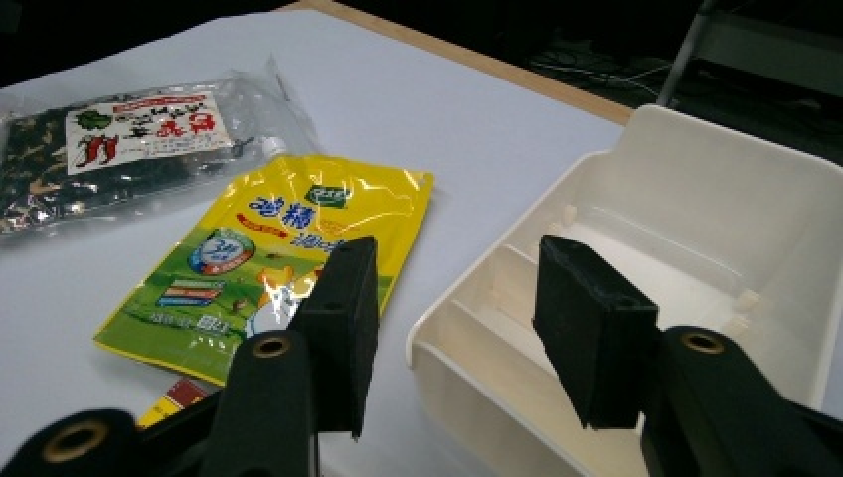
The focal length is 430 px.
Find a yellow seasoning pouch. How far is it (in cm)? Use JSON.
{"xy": [223, 291], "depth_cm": 26.2}
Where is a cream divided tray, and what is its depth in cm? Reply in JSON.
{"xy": [704, 207], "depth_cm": 28.8}
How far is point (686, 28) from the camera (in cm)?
182.9
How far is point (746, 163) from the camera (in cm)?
26.1
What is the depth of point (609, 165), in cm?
31.2
